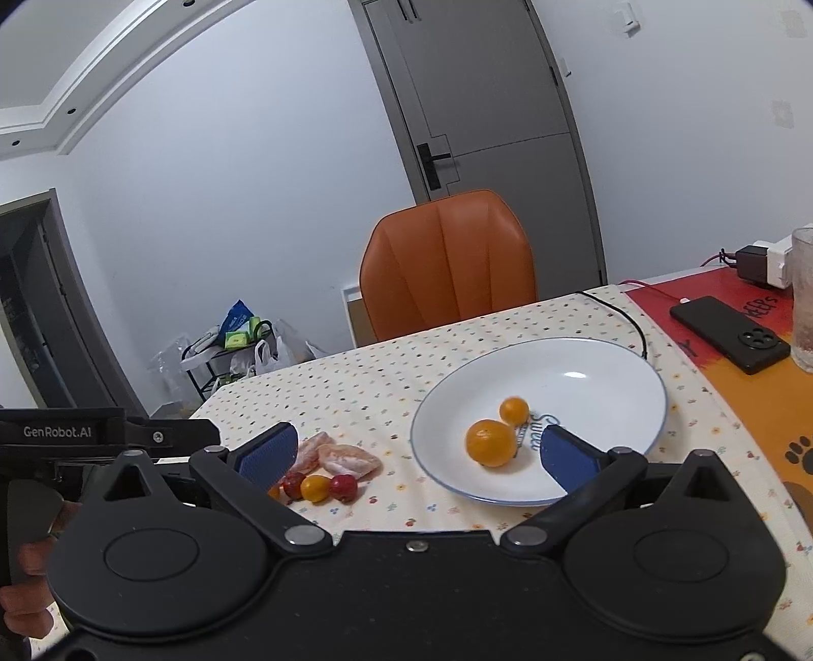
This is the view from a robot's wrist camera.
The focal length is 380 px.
Query: Taking the red fruit @ (x=343, y=485) as the reference point, is the small orange fruit @ (x=489, y=439) to the right or to the left in the picture?
Result: right
Query: Is the small orange fruit @ (x=489, y=439) under 0.05 meters across?
Result: Yes.
Query: To reach the red fruit @ (x=343, y=485), does the white plate @ (x=597, y=389) need to go left or right, judging by the image?
Result: left
